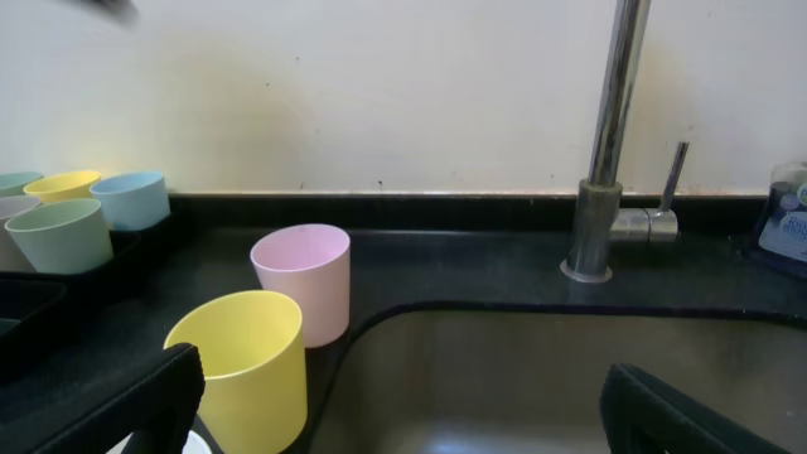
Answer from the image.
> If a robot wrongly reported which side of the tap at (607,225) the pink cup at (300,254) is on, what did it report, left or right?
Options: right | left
right
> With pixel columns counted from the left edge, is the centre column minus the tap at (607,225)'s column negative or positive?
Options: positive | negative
negative
